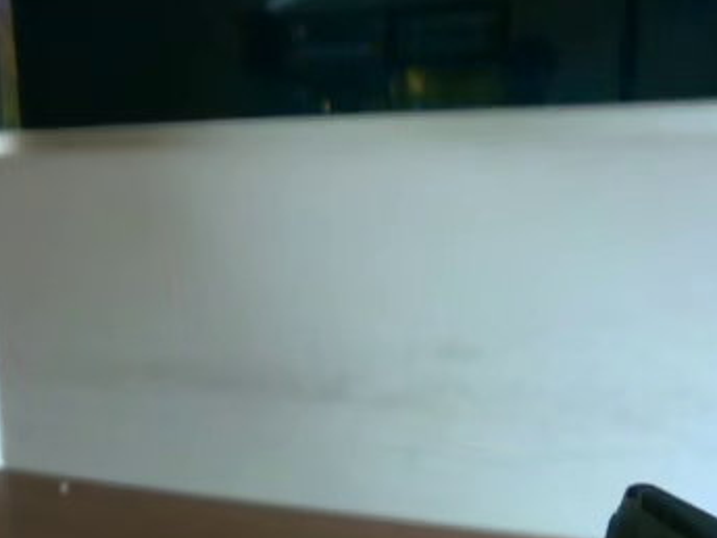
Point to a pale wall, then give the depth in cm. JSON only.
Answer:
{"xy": [461, 326], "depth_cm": 62.4}

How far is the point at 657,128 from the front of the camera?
575mm

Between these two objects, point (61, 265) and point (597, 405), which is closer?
point (597, 405)

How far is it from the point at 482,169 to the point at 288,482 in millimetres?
356

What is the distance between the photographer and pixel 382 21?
3.078 feet

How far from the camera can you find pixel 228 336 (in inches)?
26.36

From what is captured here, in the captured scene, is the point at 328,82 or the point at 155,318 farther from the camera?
the point at 328,82

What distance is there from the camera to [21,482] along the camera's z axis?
0.70 m

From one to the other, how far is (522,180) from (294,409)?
0.30 m

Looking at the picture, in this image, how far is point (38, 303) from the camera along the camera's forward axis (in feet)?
2.33

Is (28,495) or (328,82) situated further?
(328,82)

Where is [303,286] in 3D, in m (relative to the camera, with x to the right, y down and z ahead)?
(-0.055, 0.017, 0.649)

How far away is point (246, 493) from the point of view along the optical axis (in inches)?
26.93

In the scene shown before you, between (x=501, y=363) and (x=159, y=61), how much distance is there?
2.291ft

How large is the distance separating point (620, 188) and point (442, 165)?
0.15 metres

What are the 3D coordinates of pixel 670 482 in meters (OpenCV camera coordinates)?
(0.268, 0.185, 0.606)

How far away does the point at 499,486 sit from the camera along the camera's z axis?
636 mm

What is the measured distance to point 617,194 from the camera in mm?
585
